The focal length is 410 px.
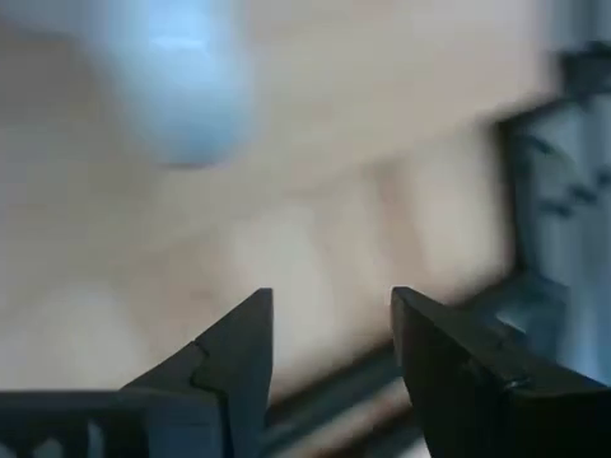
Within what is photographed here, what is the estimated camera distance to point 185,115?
14.5 cm

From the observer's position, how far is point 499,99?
0.204 meters

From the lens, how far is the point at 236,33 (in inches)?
5.80

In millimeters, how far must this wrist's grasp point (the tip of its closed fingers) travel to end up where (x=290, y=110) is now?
85

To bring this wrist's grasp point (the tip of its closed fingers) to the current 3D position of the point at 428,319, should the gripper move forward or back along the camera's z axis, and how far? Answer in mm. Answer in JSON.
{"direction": "back", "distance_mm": 26}

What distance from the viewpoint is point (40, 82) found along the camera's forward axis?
0.125 metres

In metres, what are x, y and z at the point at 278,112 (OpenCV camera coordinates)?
(-0.011, -0.045, 0.159)

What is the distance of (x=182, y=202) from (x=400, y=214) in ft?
0.458

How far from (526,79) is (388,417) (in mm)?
204

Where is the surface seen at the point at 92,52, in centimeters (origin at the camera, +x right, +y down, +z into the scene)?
(-6.8, -5.7, 13.0)

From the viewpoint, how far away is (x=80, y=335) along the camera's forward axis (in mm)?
184

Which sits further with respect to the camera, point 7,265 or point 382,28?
point 382,28

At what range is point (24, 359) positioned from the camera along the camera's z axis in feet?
0.577

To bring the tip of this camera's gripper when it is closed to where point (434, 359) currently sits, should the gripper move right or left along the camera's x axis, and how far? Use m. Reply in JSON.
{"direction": "right", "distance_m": 0.018}

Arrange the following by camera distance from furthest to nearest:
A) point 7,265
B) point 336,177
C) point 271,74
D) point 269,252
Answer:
1. point 269,252
2. point 336,177
3. point 271,74
4. point 7,265

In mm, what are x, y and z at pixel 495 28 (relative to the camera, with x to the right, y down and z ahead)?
(89, -94, 195)

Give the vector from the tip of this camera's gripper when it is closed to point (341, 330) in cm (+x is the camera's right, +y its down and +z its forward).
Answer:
(1.4, 4.0, 13.3)

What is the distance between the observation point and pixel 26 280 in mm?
133

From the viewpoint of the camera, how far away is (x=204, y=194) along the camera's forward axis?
6.03 inches

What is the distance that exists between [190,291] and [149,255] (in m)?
0.058

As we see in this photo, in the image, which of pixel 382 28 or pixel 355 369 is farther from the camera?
pixel 355 369

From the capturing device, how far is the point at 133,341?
19.5cm

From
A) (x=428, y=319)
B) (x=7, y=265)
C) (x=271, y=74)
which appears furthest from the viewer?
(x=271, y=74)

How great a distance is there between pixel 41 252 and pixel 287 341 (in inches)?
5.30

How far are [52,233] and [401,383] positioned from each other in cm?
20.0

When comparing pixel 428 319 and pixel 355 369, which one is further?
pixel 355 369
